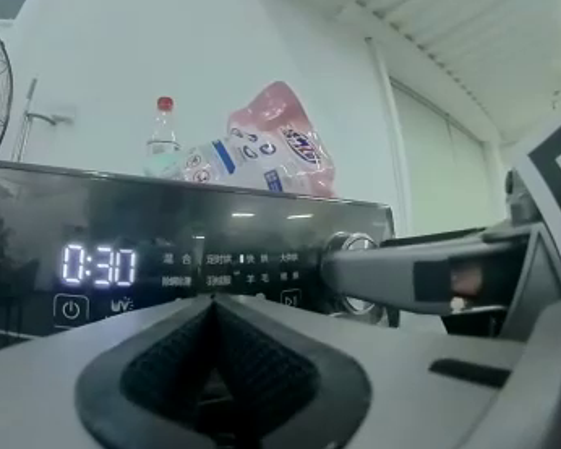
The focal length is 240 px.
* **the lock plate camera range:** not in the image
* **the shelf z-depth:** no shelf in this image
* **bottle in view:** yep
